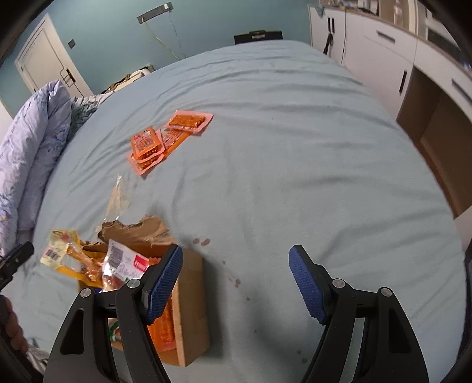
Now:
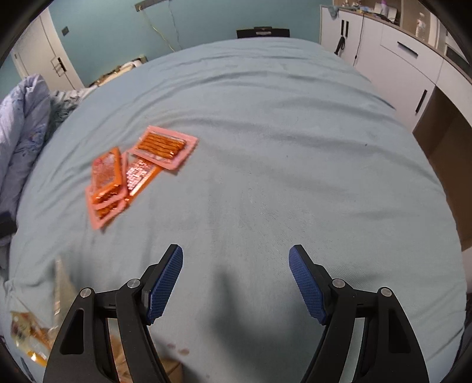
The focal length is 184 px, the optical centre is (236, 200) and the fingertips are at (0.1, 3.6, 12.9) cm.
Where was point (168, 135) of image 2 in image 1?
[192, 114]
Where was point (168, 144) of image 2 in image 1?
[192, 119]
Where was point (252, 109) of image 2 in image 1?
[249, 94]
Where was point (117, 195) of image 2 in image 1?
[157, 152]
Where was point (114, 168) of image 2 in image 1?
[152, 137]
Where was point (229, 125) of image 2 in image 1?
[233, 105]
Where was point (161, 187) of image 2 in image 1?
[189, 145]
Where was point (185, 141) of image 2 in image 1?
[204, 116]
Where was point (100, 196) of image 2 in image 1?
[143, 153]
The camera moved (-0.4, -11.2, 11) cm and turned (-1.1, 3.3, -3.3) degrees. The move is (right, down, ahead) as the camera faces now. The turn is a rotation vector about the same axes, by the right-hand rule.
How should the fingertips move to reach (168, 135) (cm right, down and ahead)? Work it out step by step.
In image 1: (192, 114)
Lens distortion: too large to triangulate
Depth by eye ≈ 27.6 cm
Right of the camera ≈ -11.2 cm
Down from the camera ≈ -10.8 cm
Offset = (right, down, depth) − fingertips = (-11.2, -10.8, 27.6) − (0.1, 3.6, 12.9) = (-11.3, -14.4, 14.7) cm
Between the fingers? no
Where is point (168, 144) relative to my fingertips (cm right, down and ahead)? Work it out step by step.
In image 1: (192, 119)
Lens distortion: too large to triangulate
Depth by eye ≈ 26.0 cm
Right of the camera ≈ -10.5 cm
Down from the camera ≈ -8.6 cm
Offset = (right, down, depth) − fingertips = (-10.5, -8.6, 26.0) − (0.1, 3.6, 12.9) = (-10.6, -12.2, 13.1) cm
Between the fingers? no
